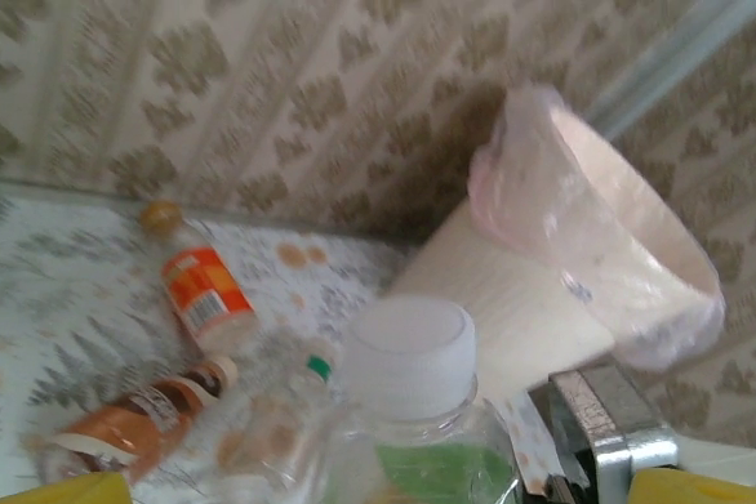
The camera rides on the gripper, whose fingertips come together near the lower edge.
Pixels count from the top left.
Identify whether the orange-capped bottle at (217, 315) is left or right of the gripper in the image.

left

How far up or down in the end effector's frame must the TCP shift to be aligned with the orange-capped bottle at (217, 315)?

down 11.9 centimetres

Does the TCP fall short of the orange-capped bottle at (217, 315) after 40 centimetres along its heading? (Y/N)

N

